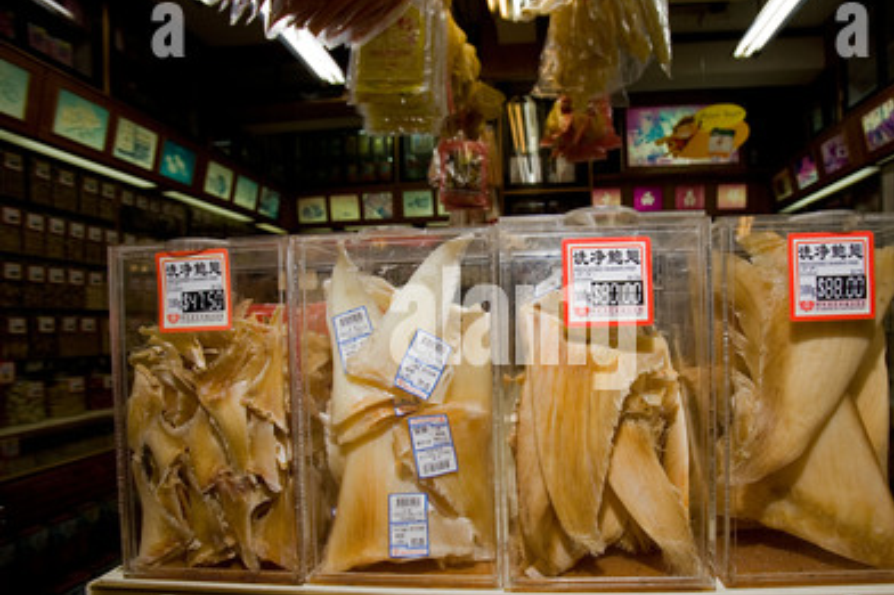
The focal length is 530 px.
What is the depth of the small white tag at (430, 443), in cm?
79.6
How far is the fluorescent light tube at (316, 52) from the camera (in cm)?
256.4
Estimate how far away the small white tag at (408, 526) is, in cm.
79.6
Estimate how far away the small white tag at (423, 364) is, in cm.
80.2
